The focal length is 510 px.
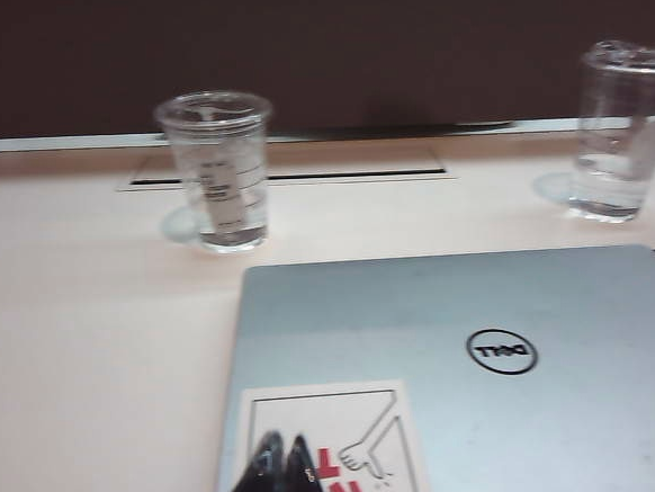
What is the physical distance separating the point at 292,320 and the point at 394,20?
18.32 inches

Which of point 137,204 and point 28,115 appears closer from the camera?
point 137,204

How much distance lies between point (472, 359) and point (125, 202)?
1.394 feet

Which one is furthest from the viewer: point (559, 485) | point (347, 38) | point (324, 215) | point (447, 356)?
point (347, 38)

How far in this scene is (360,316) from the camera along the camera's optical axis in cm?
34.7

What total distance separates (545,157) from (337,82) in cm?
29.0

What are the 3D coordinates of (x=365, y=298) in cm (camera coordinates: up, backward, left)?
(-3.8, -36.3, -2.7)

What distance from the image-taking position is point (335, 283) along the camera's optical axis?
38.2cm

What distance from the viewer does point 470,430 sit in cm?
26.2

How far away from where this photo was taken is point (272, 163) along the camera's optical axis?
66.5 centimetres

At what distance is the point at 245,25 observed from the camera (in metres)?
0.647

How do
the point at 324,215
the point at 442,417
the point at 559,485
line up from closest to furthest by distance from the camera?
the point at 559,485 → the point at 442,417 → the point at 324,215

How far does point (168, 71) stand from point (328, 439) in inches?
22.32

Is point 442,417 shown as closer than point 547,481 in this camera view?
No

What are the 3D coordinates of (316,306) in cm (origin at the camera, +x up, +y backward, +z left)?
(-4.3, -35.7, 0.7)

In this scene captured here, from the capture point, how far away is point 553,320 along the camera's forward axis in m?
0.336

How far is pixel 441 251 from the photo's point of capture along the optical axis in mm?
457

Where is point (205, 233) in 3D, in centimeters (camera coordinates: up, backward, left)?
(1.1, -46.4, 11.0)

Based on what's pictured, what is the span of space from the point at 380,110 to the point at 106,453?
1.846 ft

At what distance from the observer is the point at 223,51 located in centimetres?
66.3

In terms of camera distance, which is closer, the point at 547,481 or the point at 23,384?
the point at 547,481

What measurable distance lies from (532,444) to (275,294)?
0.195 metres

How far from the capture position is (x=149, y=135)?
28.55 inches
